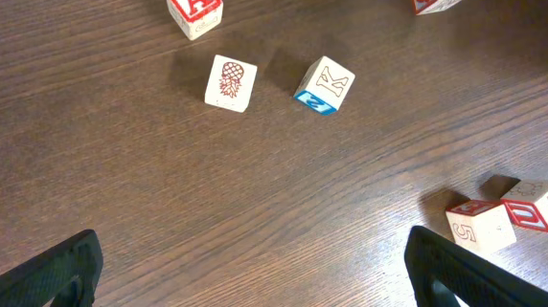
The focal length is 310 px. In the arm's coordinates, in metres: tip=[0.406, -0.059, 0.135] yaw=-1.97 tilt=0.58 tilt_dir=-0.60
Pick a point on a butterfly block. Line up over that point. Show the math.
Butterfly block: at (194, 1)
Where the gripper would land: (229, 200)
Error right in the picture ≈ -0.029 m
Error up in the picture ≈ 0.141 m
Picture right, in the arm's axes = (cos(yaw), sin(yaw)) = (cos(-1.97), sin(-1.97)) = (-0.389, -0.921)
Picture up, in the arm's axes = (-sin(yaw), cos(yaw)) = (0.921, -0.389)
Move = error right × picture right + error up × picture up = -0.029 × (-0.389, -0.921) + 0.141 × (0.921, -0.389) = (0.141, -0.028) m
New position = tip + move = (0.406, -0.059) + (0.141, -0.028) = (0.547, -0.087) m
Length of the move = √(0.141² + (-0.028)²) = 0.144 m
Lined up before moving (within 0.02 m)? 0.144 ≥ 0.02, so no
